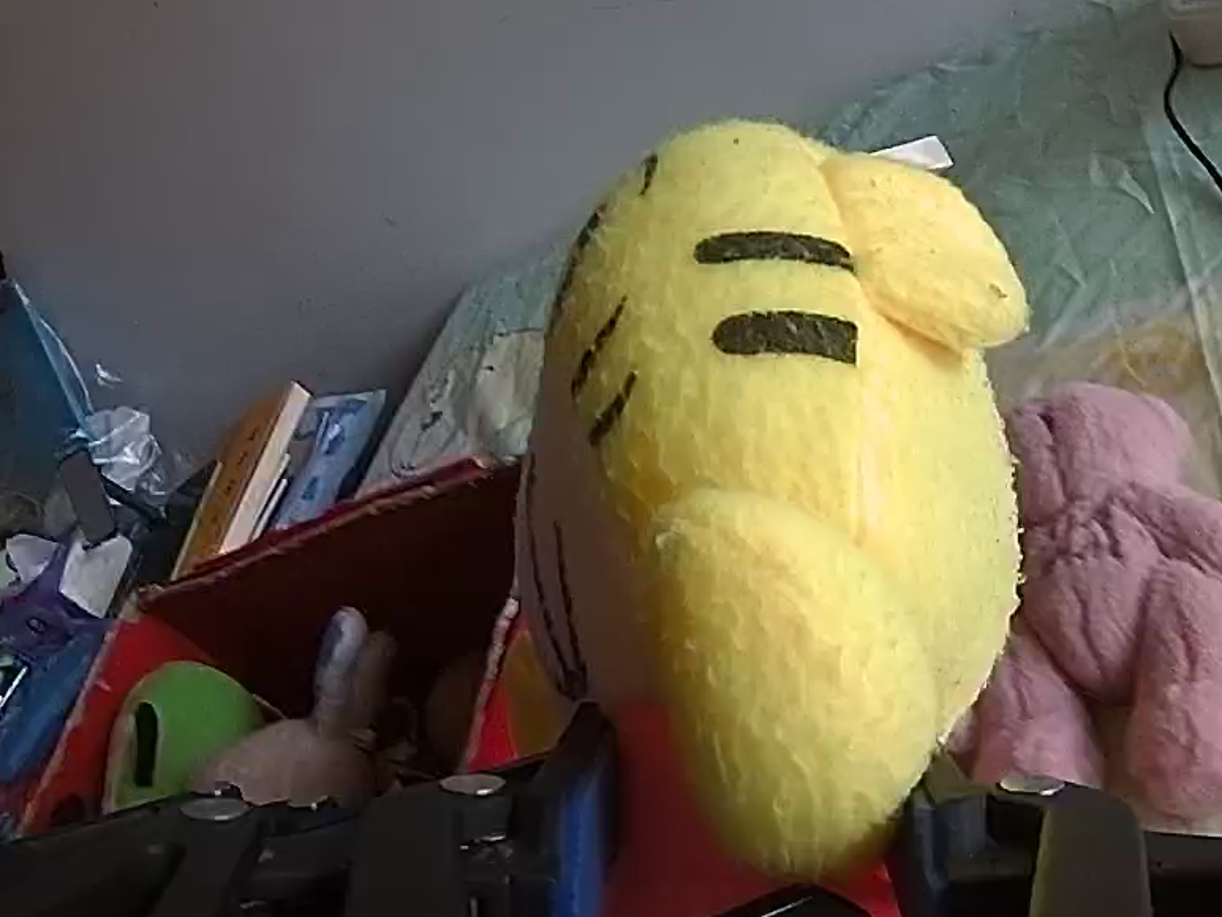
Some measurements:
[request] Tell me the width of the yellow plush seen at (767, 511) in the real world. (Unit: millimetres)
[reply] 56 millimetres
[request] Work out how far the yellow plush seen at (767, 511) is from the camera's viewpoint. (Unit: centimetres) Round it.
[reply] 11 centimetres
